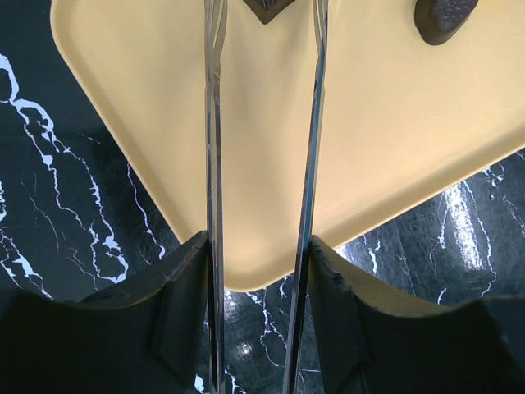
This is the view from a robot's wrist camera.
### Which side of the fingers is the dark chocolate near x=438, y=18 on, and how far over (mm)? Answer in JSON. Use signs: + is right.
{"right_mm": 103}

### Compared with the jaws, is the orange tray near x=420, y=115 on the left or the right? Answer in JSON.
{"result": "right"}

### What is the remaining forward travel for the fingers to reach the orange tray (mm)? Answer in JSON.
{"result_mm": 91}

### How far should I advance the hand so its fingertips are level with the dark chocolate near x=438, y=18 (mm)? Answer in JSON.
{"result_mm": 118}

